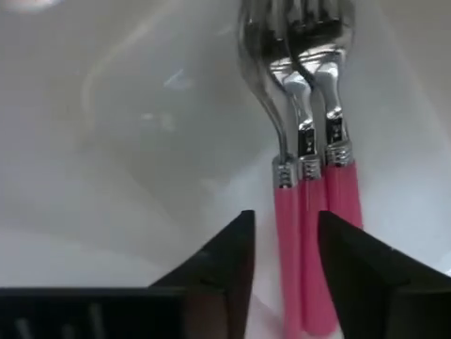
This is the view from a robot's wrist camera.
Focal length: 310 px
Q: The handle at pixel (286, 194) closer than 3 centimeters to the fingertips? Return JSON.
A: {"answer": true}
